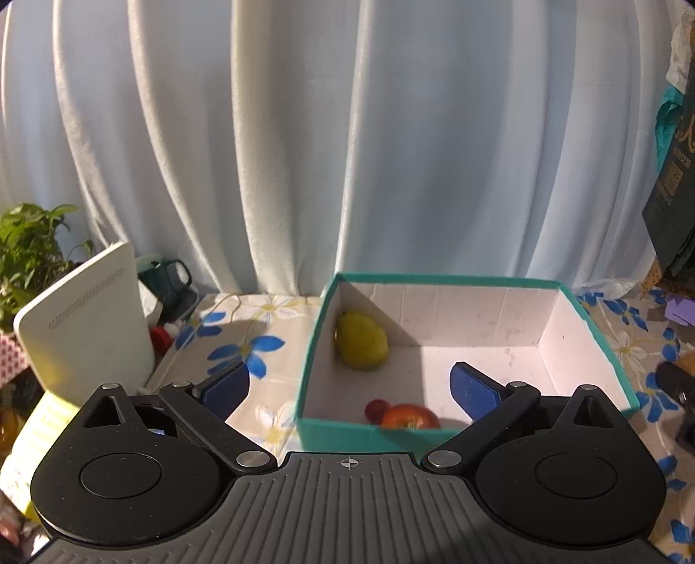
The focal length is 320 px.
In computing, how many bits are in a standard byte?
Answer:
Eight bits
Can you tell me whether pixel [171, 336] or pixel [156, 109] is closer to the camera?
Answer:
pixel [156, 109]
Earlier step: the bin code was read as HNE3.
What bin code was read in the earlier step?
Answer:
HNE3
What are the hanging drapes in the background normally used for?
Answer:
Covering a window or giving privacy
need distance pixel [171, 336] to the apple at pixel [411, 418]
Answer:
14 inches
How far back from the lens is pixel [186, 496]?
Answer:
2 inches
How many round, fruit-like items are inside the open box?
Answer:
Three
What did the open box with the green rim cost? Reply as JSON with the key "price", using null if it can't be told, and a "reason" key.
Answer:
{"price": null, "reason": "The photo does not show what the box cost."}
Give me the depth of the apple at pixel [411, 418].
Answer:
10 inches
